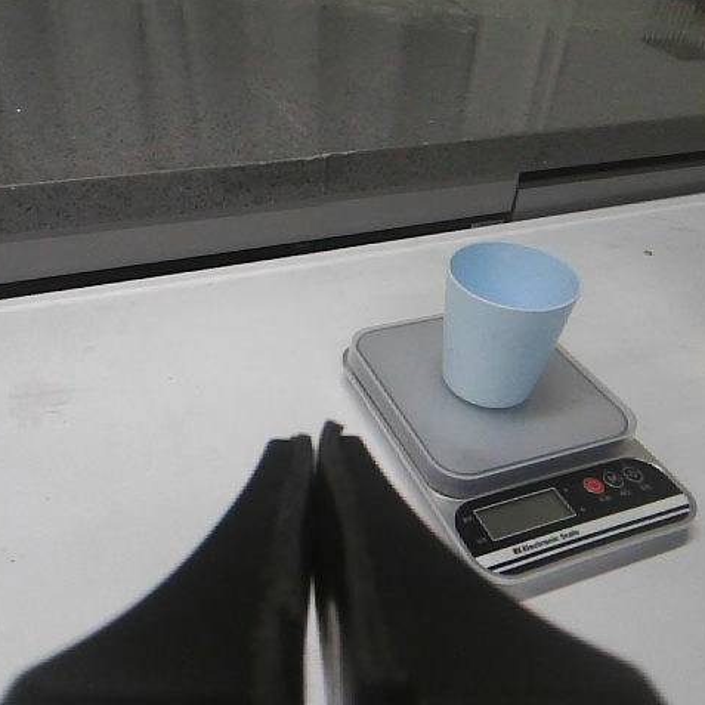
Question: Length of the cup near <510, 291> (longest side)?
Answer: around 102 mm

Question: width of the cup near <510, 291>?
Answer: around 65 mm

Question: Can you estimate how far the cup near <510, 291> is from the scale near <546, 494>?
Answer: around 125 mm

